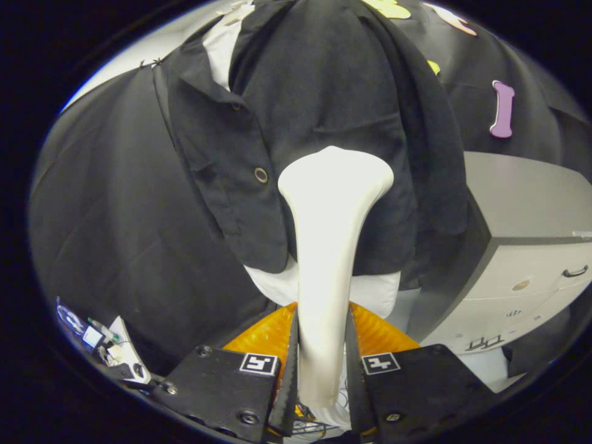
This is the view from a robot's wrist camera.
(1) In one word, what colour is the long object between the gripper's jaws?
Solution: White
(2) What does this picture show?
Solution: A gripper with orange fingers holds a long white object with a flared end in front of a dark jacket and black fabric, with a grey and white cabinet-like unit to the right.
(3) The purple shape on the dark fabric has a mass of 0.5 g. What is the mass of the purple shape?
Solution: The purple shape has a mass of 0.5 g.
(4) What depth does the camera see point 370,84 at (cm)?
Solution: Around 14.6 centimetres.
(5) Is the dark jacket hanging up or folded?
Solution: The jacket is hanging up.
